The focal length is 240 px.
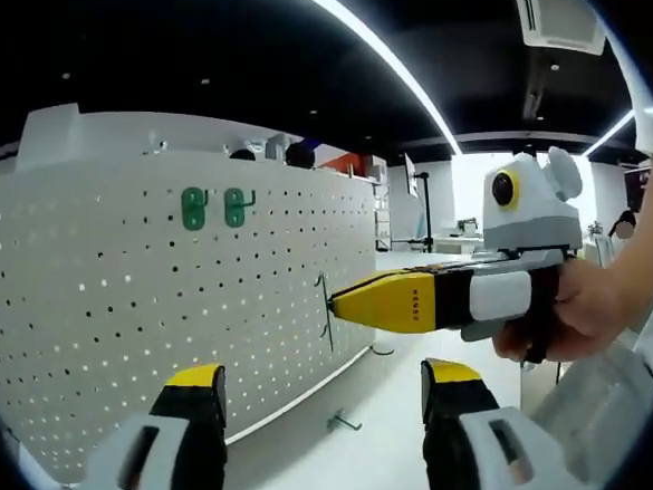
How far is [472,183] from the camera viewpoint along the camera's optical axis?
4.697 m

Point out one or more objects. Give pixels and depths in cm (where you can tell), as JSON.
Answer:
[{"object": "white pegboard", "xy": [128, 307], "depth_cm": 15.9}, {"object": "spare hook", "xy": [344, 421], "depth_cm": 27.9}, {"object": "thin green hook", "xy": [327, 317]}, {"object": "white table", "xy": [374, 463]}]

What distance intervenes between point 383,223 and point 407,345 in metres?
4.334

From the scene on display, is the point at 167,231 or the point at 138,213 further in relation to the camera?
the point at 167,231

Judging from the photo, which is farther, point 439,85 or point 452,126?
point 452,126

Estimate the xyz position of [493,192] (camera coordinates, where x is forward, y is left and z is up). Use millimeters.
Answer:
(133, -118, 38)

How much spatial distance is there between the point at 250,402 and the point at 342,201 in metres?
0.352

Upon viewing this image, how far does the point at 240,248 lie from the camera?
0.854 ft

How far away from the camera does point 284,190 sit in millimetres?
308

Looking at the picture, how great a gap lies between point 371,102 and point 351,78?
0.685 metres

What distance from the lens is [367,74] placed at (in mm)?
2388

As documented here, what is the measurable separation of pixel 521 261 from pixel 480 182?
5930 mm

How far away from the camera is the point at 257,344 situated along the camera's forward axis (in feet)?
0.910

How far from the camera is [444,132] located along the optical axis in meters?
3.566

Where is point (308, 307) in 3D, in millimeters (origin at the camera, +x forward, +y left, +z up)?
(351, 27, -95)

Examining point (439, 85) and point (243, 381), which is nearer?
point (243, 381)

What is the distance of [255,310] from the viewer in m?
0.276

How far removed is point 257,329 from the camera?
278 millimetres
